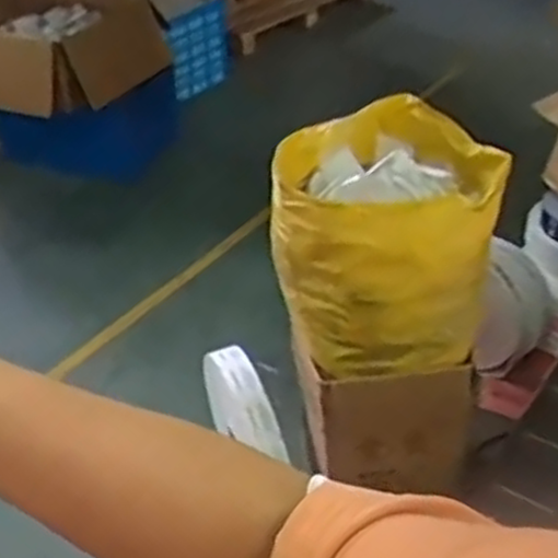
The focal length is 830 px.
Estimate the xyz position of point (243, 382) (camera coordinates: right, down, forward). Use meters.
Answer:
(-0.068, 0.197, 1.574)

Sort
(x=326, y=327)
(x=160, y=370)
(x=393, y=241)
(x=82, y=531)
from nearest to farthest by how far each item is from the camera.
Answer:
(x=82, y=531) → (x=393, y=241) → (x=326, y=327) → (x=160, y=370)

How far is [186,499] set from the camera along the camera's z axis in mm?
375

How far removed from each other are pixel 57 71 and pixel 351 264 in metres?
1.727

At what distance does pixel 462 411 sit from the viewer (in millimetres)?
1402

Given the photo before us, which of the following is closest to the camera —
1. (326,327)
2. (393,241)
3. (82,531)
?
(82,531)

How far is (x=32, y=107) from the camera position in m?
2.730

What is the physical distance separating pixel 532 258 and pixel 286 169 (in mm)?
828

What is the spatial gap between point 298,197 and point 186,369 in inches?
43.05

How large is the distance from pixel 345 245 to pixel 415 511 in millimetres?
844

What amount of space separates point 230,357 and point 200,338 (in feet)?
1.851

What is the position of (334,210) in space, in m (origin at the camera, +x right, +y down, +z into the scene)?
(0.078, -0.097, 1.176)

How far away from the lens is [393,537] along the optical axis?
1.164ft

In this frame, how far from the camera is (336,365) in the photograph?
132.3cm

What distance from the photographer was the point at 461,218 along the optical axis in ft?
3.862

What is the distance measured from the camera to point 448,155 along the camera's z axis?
1458 mm

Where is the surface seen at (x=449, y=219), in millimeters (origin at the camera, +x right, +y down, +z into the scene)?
(243, -85, 1177)

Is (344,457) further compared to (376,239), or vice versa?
(344,457)

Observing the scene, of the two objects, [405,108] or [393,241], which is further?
[405,108]

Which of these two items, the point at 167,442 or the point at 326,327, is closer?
the point at 167,442

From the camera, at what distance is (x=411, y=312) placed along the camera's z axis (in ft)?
4.150

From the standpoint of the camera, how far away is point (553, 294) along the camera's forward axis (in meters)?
2.087

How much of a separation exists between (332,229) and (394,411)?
35.6 centimetres
